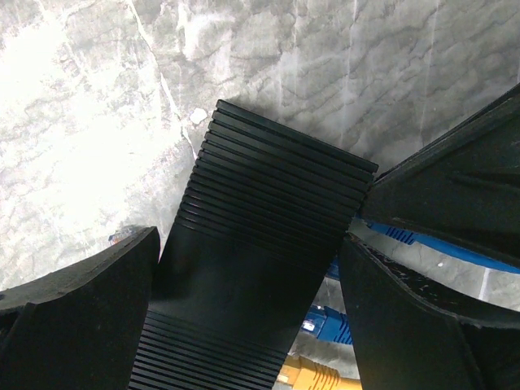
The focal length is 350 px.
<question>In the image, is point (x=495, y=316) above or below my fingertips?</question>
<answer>Below</answer>
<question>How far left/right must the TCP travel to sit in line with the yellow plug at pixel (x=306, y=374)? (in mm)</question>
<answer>Right 27 mm</answer>
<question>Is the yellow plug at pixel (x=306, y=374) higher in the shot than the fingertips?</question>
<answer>No</answer>
